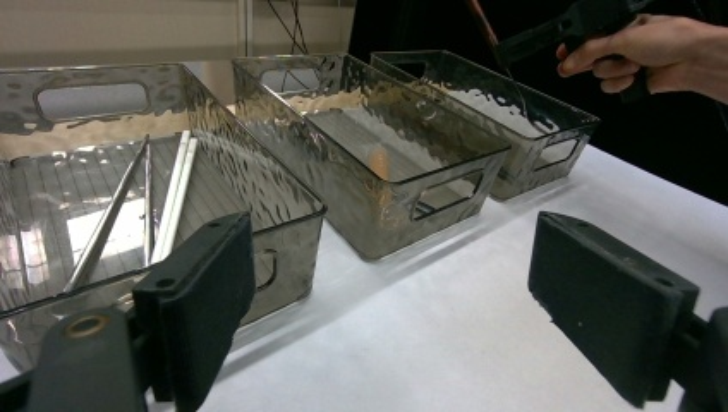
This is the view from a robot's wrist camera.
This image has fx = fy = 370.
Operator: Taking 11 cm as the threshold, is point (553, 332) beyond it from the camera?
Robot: Yes
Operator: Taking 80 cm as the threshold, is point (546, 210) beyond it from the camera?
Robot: No
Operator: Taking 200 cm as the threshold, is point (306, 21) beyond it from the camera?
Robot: No
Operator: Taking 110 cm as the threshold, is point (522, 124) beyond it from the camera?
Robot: No
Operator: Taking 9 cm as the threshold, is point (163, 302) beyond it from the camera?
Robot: No
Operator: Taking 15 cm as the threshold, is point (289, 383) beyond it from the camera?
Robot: Yes
